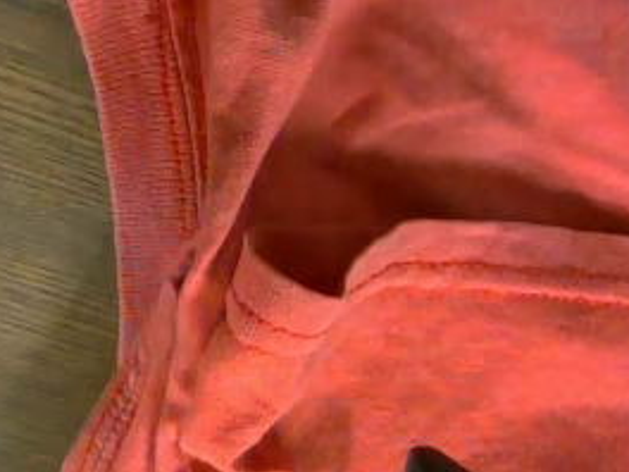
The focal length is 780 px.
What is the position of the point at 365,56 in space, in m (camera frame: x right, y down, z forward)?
(0.009, -0.036, 0.159)

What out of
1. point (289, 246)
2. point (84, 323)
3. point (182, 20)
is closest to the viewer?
point (182, 20)

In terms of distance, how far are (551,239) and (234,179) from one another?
2.97 inches

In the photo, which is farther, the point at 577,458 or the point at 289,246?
the point at 577,458

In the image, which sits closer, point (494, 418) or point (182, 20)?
point (182, 20)

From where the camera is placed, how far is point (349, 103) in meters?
0.162

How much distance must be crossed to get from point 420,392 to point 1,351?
3.96 inches

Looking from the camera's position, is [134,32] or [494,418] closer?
[134,32]

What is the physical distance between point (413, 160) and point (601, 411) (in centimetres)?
7.7

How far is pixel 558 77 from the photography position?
169 mm

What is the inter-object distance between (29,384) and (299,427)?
0.070 metres

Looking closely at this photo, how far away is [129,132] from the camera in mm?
152

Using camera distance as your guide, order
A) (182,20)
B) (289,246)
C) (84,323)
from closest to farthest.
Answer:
(182,20) < (289,246) < (84,323)

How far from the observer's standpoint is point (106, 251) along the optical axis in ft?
0.578

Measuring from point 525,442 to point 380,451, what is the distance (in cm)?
3.6

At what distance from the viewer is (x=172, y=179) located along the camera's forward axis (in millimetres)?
156

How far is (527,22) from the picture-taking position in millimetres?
163

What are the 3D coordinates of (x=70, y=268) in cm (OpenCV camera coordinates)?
(-5.8, 0.8, 17.6)

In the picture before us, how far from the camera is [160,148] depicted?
15.3cm

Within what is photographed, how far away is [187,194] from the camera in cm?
15.7

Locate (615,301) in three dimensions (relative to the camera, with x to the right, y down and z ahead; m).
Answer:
(0.064, 0.014, 0.189)

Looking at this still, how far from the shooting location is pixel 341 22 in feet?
0.506

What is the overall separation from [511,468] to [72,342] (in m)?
0.108
